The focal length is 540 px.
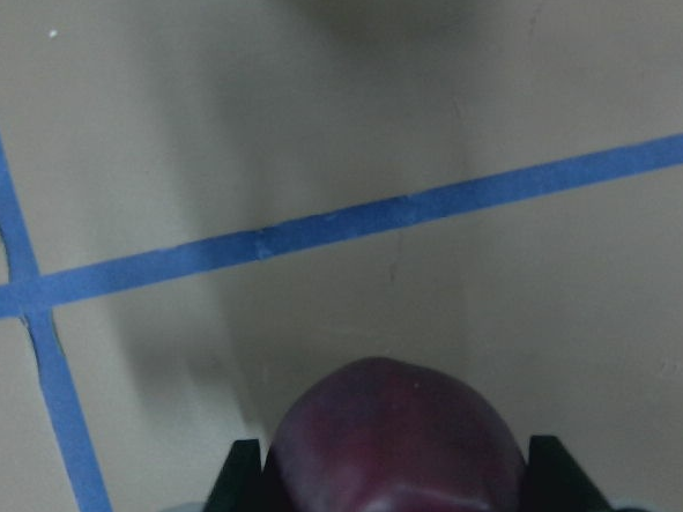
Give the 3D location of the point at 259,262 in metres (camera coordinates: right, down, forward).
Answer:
(-0.025, 0.002, 0.166)

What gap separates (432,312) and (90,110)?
0.120 meters

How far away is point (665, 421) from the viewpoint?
0.602ft

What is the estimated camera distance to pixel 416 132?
166 millimetres

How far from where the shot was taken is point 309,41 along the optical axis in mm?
161

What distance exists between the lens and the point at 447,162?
0.551 ft

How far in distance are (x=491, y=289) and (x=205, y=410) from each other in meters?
0.100

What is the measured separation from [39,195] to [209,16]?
0.072 meters

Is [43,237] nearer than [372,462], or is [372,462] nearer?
[372,462]

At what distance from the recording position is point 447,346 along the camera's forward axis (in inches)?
6.84

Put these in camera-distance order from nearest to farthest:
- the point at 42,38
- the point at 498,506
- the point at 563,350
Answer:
1. the point at 498,506
2. the point at 42,38
3. the point at 563,350

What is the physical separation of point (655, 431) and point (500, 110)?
123 mm

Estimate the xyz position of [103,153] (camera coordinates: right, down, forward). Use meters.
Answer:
(-0.070, -0.030, 0.159)

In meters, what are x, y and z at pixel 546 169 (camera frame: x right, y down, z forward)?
(0.065, -0.028, 0.171)

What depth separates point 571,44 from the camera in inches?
6.58

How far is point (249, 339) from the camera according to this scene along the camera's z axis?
0.552ft

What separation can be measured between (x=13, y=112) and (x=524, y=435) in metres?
0.188

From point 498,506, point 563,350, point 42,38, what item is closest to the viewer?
point 498,506

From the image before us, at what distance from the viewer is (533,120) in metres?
0.169

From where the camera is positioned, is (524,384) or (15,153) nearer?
(15,153)

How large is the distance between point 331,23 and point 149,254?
0.288ft

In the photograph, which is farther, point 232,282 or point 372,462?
point 232,282

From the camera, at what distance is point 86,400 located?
166 millimetres
